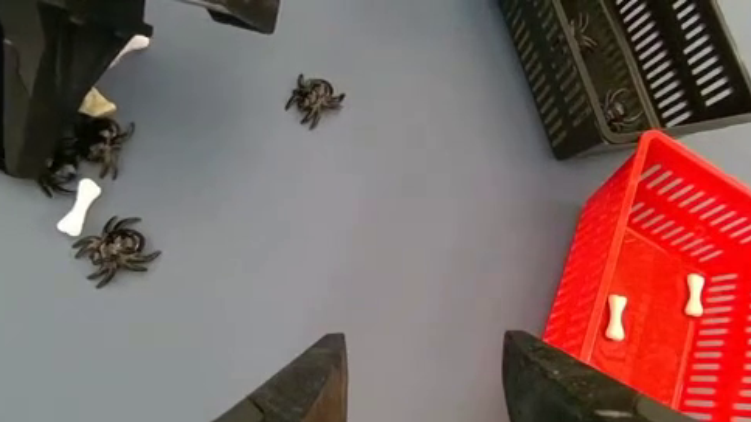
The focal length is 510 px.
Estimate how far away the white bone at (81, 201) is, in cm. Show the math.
Real size ≈ 2.6 cm
Edges: (66, 233), (92, 181)
Size in pixels = √((92 − 66)² + (233 − 181)²) = 58 px
Distance from the camera = focal length × real size ÷ size in pixels = 510 × 2.6 ÷ 58 = 22.9 cm
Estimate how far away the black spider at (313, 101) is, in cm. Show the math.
Real size ≈ 2.2 cm
Edges: (291, 92), (331, 109)
Size in pixels = √((331 − 291)² + (109 − 92)²) = 43 px
Distance from the camera = focal length × real size ÷ size in pixels = 510 × 2.2 ÷ 43 = 26.1 cm
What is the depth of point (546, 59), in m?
0.270
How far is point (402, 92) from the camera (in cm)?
27.7
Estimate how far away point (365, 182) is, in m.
0.258
